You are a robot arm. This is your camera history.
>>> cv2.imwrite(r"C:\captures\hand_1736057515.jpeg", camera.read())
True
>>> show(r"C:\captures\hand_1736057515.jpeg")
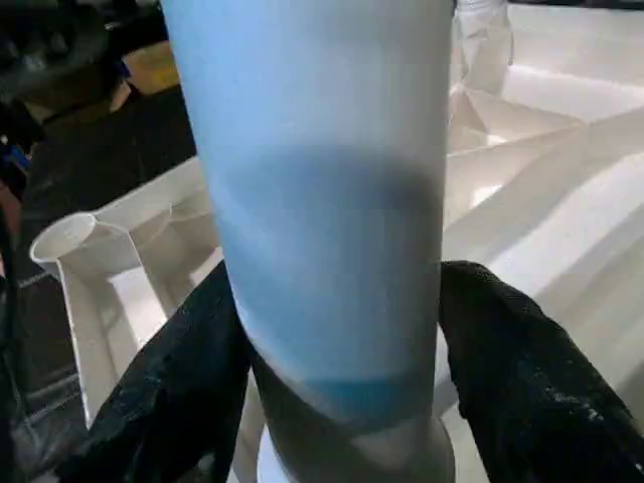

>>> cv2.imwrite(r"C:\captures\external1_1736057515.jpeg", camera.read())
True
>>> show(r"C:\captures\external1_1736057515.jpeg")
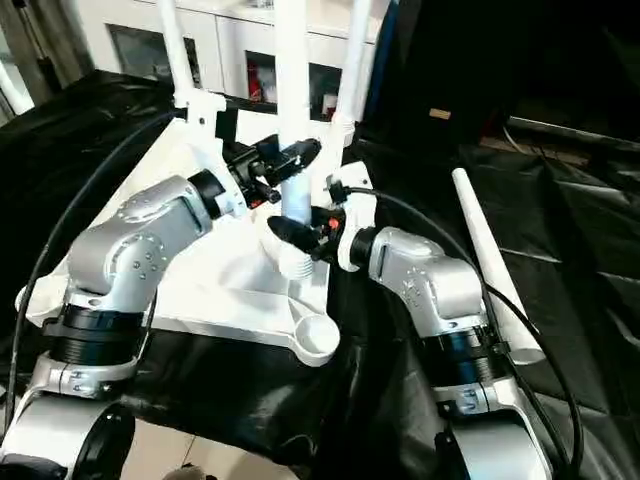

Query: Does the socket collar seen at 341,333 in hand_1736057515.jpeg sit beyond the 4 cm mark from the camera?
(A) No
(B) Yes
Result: B
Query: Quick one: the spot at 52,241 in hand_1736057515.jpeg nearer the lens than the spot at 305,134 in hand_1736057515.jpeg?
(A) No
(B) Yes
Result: A
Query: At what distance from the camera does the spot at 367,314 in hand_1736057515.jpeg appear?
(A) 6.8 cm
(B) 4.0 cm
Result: A
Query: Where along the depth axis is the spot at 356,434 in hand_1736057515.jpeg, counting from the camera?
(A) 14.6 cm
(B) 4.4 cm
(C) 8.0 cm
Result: C
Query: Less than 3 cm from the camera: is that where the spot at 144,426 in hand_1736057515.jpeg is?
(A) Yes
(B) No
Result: B
